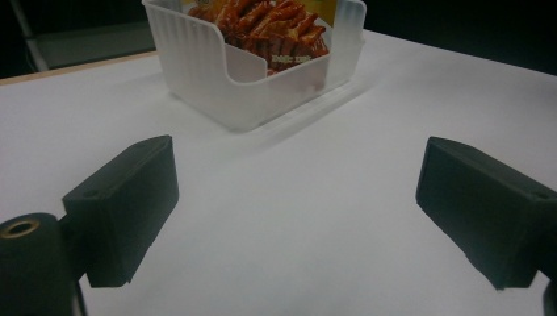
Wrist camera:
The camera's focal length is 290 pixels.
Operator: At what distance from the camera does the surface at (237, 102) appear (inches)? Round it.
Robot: Depth: 10 in.
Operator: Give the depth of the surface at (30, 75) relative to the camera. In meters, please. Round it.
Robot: Approximately 0.35 m.
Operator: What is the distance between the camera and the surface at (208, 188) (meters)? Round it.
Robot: Depth: 0.21 m.
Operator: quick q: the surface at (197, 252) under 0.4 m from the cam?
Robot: yep
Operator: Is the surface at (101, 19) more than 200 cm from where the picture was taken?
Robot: nope
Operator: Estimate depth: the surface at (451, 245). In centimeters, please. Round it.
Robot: It's about 18 cm away.
